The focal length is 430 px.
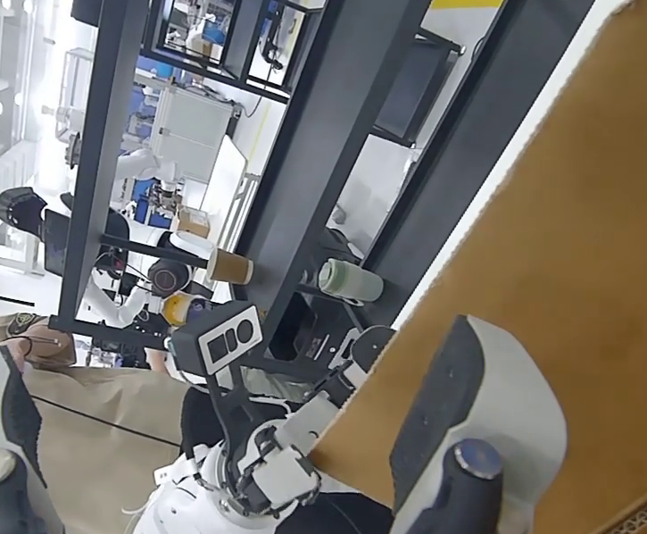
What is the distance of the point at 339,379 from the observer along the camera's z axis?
29.6cm

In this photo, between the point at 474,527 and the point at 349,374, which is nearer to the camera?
the point at 474,527

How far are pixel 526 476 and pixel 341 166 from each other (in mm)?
590

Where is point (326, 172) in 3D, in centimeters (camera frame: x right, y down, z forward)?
(-0.2, -13.1, 66.6)

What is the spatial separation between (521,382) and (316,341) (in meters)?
1.42

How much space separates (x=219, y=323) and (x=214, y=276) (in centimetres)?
58.9

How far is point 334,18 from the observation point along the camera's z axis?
0.81 metres

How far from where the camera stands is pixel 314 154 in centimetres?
73.6

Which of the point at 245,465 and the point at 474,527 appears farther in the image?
the point at 245,465

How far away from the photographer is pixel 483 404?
0.270ft

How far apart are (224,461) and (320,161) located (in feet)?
1.65

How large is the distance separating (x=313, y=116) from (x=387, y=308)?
0.49 meters

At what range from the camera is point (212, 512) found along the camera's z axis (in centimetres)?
31.9

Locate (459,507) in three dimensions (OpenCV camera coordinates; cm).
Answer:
(2.1, 3.9, 6.9)

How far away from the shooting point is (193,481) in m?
0.35

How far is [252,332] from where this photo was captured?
32.0 centimetres

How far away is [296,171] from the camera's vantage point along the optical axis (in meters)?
0.80

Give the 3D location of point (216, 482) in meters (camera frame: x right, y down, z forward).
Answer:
(-0.083, 0.169, 0.309)

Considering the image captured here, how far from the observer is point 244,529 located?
0.33 m

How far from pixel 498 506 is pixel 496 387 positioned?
21 mm
